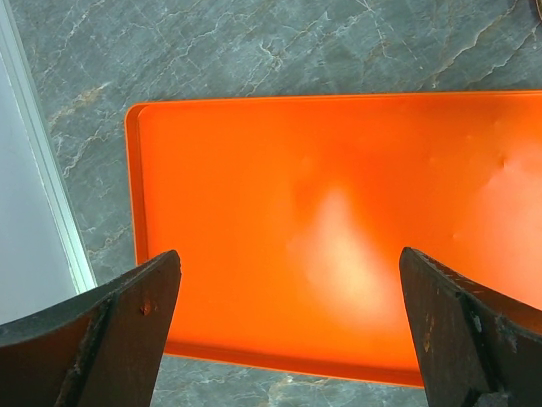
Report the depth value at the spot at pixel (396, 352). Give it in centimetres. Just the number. 28.2
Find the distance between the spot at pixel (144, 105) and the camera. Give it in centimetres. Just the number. 30.4
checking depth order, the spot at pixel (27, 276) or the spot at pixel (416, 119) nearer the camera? spot at pixel (416, 119)
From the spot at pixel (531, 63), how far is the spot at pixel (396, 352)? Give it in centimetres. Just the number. 21.4
